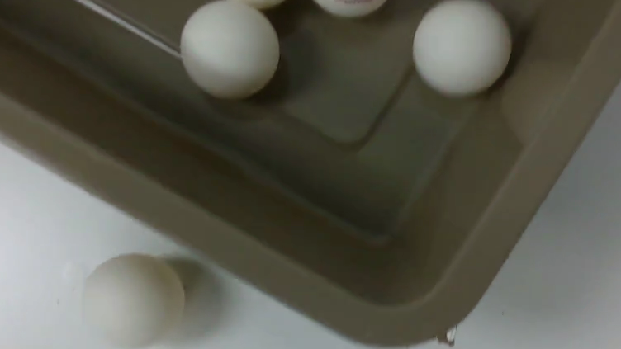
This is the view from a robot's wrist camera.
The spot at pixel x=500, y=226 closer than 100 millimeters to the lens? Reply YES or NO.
NO
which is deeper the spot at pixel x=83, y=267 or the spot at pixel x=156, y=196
the spot at pixel x=83, y=267
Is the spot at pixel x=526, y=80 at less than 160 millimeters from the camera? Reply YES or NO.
NO
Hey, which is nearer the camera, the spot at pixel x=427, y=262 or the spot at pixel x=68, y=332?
the spot at pixel x=427, y=262
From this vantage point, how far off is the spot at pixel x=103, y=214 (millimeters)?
about 331 millimeters
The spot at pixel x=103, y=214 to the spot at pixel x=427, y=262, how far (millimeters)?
about 150 millimeters
